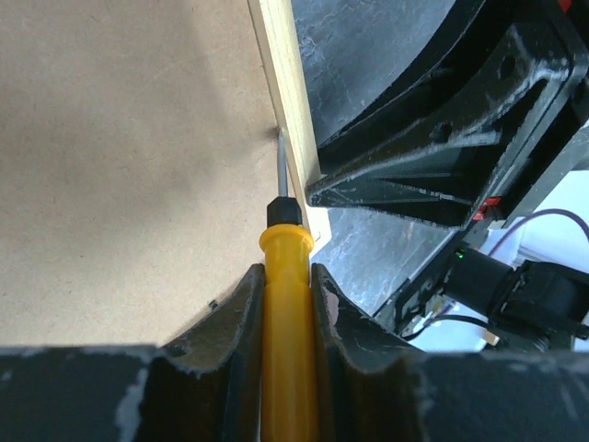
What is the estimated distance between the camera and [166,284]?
0.177 metres

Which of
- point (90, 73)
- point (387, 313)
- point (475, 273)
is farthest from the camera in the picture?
point (475, 273)

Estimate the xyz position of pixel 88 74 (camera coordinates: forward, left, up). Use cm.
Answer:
(12.1, 6.3, 4.5)

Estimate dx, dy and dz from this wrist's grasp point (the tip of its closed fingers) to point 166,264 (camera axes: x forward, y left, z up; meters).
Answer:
(0.022, 0.053, 0.000)

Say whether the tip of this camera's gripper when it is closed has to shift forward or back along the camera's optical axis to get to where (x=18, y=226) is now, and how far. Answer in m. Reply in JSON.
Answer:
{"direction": "back", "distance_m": 0.025}

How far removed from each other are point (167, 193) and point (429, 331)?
1.483 ft

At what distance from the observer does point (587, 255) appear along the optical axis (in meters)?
0.656

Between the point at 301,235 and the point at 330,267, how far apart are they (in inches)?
6.06

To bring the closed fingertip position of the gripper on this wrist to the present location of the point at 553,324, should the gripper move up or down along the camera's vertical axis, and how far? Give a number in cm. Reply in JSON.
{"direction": "down", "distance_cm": 7.4}

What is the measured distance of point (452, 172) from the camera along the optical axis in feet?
0.598

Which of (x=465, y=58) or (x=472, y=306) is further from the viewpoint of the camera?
(x=472, y=306)

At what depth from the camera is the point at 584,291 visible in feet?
1.179

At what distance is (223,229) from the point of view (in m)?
0.188

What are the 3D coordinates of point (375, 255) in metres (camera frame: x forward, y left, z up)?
(0.334, -0.068, -0.029)

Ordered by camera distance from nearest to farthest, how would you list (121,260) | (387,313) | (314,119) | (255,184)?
(121,260)
(255,184)
(314,119)
(387,313)

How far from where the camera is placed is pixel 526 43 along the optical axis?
4.81 inches

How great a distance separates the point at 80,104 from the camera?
0.402 feet

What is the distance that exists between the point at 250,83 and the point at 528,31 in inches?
3.96

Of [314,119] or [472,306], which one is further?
[472,306]

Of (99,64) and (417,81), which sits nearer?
(99,64)

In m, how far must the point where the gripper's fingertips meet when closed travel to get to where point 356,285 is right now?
0.191

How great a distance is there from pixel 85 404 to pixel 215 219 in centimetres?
15.2

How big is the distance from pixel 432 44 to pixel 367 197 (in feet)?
0.242

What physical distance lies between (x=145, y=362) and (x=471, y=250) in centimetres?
46.8

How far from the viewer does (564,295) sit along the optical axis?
1.196ft

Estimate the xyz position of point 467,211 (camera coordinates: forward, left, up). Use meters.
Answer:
(0.187, -0.081, 0.005)

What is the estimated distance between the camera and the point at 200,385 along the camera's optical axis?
3.2cm
